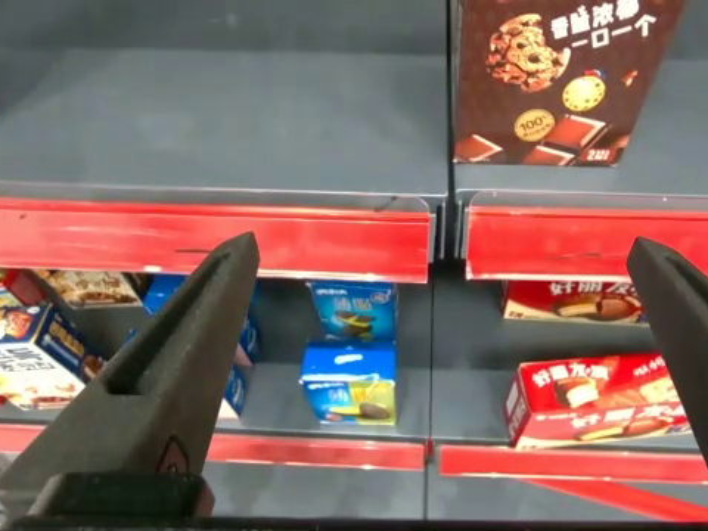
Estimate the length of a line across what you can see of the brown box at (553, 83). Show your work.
Real size ≈ 9.1 cm
Edges: (457, 83), (651, 83)
Size in pixels = 651 - 457 = 194 px
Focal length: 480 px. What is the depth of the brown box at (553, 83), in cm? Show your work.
Depth = focal length × real size / size in pixels = 480 × 9.1 / 194 = 22.5 cm
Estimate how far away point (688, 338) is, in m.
0.100
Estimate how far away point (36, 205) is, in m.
0.254
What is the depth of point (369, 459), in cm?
61.9
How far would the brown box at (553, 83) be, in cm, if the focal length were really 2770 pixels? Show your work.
Depth = focal length × real size / size in pixels = 2770 × 9.1 / 194 = 129.9 cm
